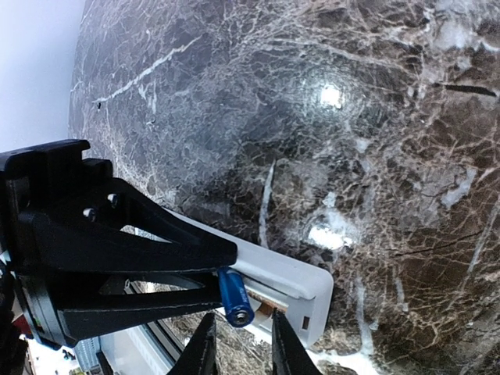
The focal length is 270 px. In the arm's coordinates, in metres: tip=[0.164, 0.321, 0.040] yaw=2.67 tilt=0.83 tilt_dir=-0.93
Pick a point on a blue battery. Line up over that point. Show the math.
Blue battery: pixel (240, 316)
Going straight down, the gripper lands at: (243, 323)
Gap right in the image ≈ -0.001 m
Gap up in the image ≈ 0.004 m
Image right, in the arm's axes = (cos(yaw), sin(yaw)) = (cos(2.67), sin(2.67)) = (-0.891, 0.454)
Image up, in the arm's axes = (-sin(yaw), cos(yaw)) = (-0.454, -0.891)
Move = gap right × image right + gap up × image up = -0.001 × (-0.891, 0.454) + 0.004 × (-0.454, -0.891) = (-0.001, -0.004) m
New position = tip + move = (0.164, 0.321) + (-0.001, -0.004) = (0.163, 0.317) m
Length of the move = √((-0.001)² + (-0.004)²) = 0.004 m
Lined up before moving (within 0.02 m)? 0.004 < 0.02, so yes
